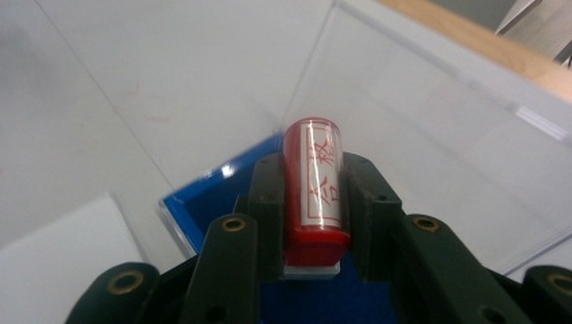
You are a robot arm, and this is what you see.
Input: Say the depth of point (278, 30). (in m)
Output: roughly 0.292 m
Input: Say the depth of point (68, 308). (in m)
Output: roughly 0.139 m
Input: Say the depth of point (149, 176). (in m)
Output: roughly 0.187 m
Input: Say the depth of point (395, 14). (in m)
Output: roughly 0.326 m
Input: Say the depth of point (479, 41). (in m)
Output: roughly 0.334 m
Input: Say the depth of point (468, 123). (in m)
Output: roughly 0.231 m
